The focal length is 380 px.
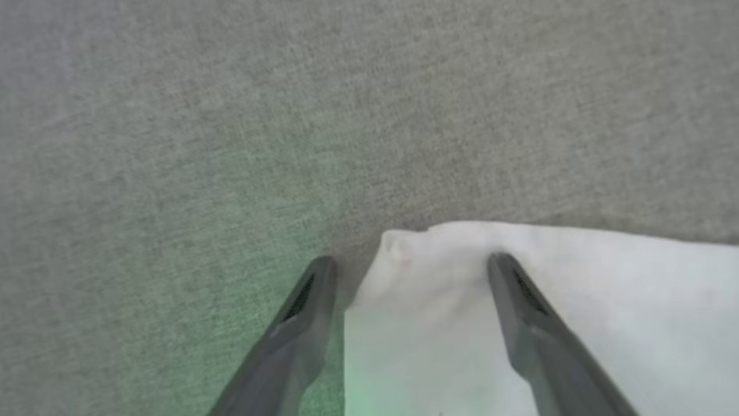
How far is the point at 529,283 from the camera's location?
0.276ft

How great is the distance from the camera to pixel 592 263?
94 millimetres

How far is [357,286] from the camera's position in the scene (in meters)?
0.10

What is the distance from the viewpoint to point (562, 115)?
98mm

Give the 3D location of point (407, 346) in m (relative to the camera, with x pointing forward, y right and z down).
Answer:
(0.100, 0.010, 0.037)

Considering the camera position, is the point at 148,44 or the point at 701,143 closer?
the point at 701,143

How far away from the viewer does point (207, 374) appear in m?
0.11

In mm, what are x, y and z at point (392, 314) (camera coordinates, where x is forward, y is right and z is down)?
(100, 6, 28)

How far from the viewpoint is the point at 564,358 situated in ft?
0.21

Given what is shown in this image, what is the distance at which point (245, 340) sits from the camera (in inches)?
4.18

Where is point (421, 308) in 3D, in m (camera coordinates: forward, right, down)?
(0.099, 0.014, 0.027)

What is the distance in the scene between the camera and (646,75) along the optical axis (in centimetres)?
9.6

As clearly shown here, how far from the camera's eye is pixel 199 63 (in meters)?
0.11

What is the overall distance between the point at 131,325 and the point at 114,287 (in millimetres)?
11

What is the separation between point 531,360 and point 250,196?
8.1cm

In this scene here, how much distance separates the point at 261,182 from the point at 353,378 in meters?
0.06

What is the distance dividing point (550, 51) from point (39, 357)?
166mm

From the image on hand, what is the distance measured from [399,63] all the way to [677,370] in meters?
0.11

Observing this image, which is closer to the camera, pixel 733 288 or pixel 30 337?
pixel 733 288

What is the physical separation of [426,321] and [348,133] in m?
0.05
